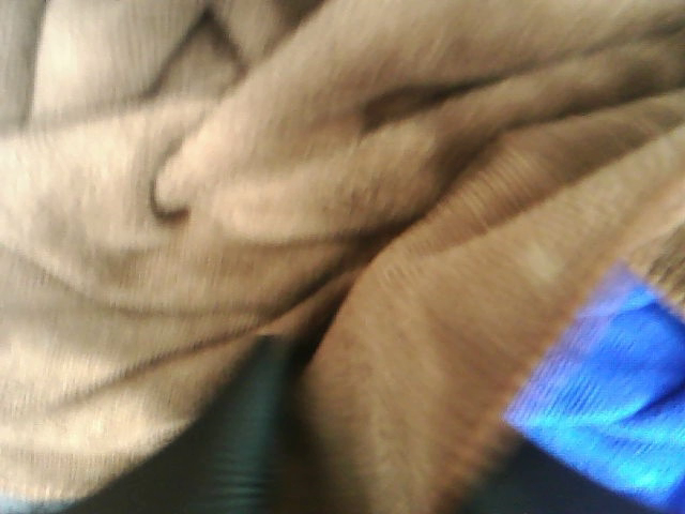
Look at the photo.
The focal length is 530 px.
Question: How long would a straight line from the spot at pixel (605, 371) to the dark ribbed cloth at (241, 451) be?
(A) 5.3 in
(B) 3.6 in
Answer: B

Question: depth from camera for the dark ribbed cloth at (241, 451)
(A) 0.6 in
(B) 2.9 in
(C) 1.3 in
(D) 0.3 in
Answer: B

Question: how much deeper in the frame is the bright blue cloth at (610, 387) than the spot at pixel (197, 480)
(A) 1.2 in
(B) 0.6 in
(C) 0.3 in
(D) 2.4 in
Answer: D

